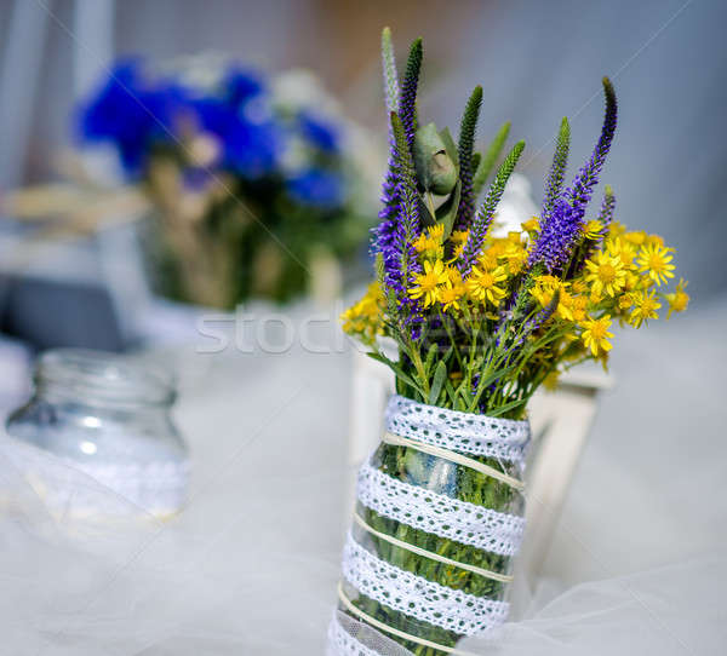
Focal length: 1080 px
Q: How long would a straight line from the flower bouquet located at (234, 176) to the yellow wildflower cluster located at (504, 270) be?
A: The yellow wildflower cluster located at (504, 270) lies at a distance from the flower bouquet located at (234, 176) of about 51 centimetres.
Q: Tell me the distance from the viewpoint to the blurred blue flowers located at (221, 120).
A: Judging by eye, the blurred blue flowers located at (221, 120) are 92 centimetres from the camera.
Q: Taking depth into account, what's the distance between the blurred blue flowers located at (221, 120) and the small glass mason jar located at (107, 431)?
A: As the crow flies, the blurred blue flowers located at (221, 120) to the small glass mason jar located at (107, 431) is 40 centimetres.
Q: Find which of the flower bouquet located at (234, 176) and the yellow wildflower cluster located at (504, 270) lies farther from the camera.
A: Comparing the yellow wildflower cluster located at (504, 270) and the flower bouquet located at (234, 176), the more distant object is the flower bouquet.
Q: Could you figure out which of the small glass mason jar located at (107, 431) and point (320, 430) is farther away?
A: Depth comparison of the small glass mason jar located at (107, 431) and point (320, 430): the farther is point (320, 430).
